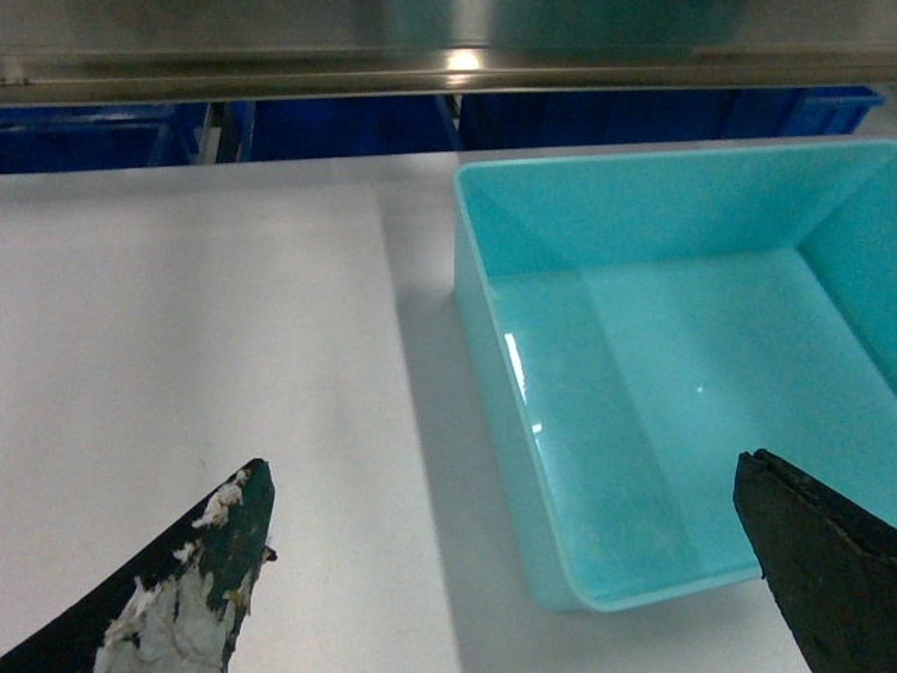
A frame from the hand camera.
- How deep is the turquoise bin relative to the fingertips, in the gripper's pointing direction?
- 28.3 centimetres along the approach axis.
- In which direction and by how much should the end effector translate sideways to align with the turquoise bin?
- 15.0 centimetres right or so.
